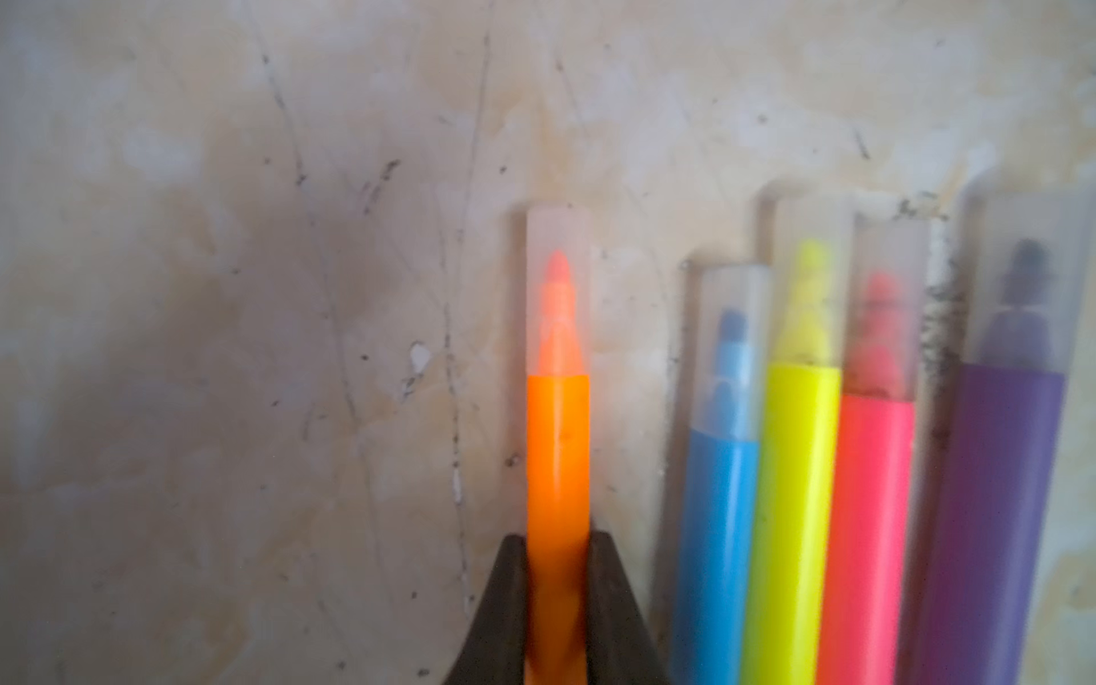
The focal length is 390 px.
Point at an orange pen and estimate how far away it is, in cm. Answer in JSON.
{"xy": [568, 524], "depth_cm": 8.5}
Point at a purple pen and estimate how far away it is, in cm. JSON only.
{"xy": [972, 660], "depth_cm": 8.2}
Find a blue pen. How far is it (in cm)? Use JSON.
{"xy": [728, 386], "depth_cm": 8.7}
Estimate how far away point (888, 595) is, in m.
0.081
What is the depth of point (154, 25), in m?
0.108
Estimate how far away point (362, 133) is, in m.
0.103
